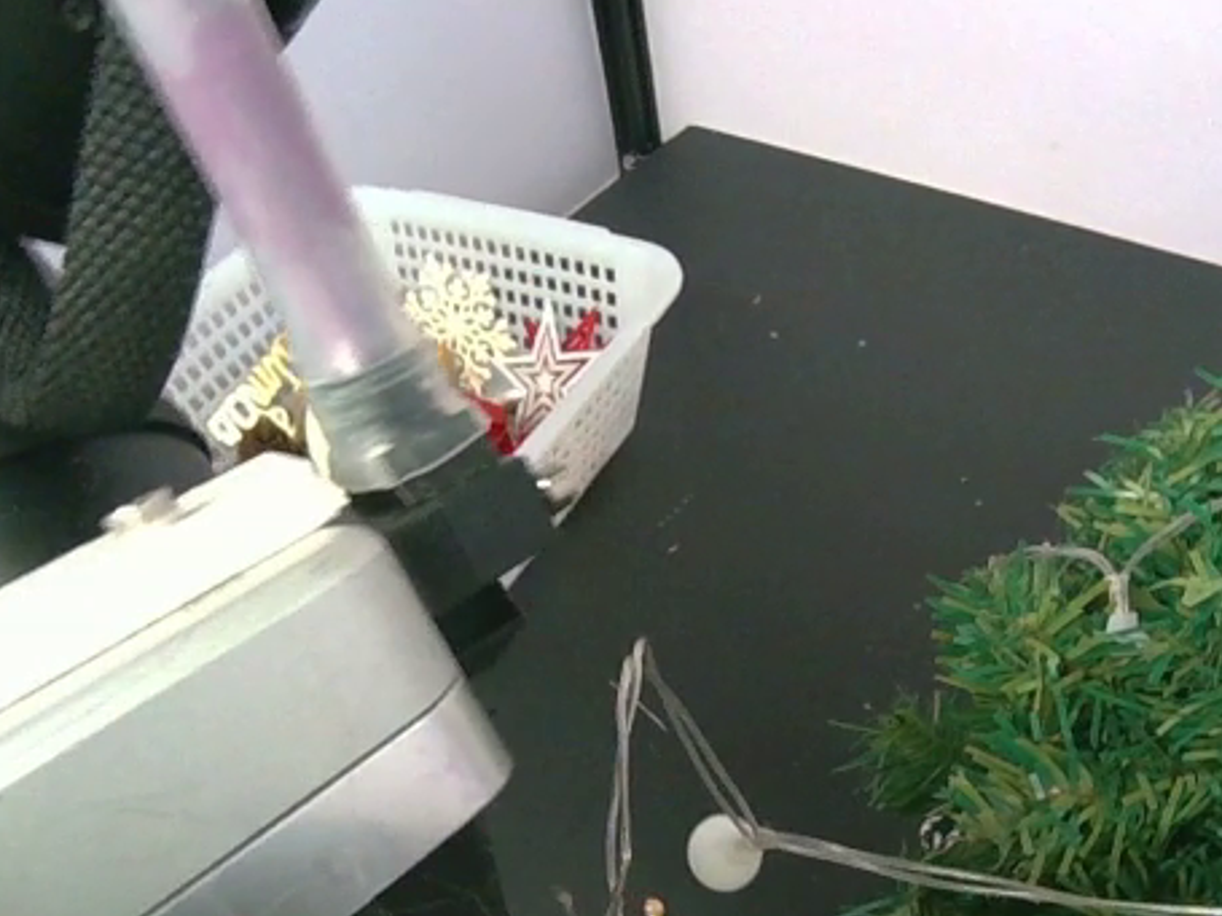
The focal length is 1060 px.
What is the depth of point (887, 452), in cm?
61.0
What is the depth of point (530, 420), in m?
0.624
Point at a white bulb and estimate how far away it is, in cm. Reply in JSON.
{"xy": [723, 855], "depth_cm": 46.0}
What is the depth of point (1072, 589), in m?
0.246
